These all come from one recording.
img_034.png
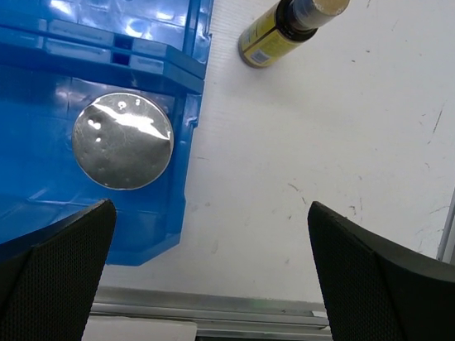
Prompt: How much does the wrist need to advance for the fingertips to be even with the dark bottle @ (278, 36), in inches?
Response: About 6.5in, forward only.

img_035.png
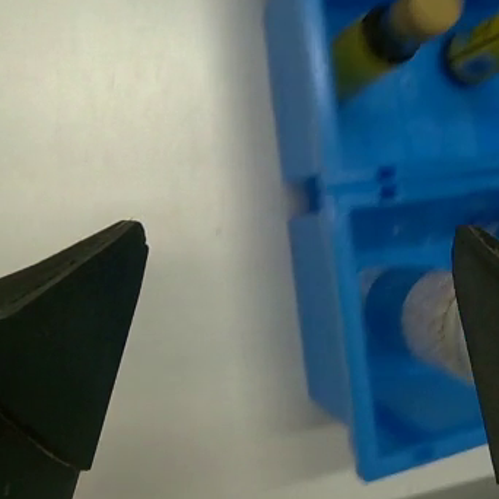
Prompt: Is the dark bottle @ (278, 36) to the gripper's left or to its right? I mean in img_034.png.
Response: From what I can see, right.

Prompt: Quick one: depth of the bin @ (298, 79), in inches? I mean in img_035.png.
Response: Maybe 13.9in.

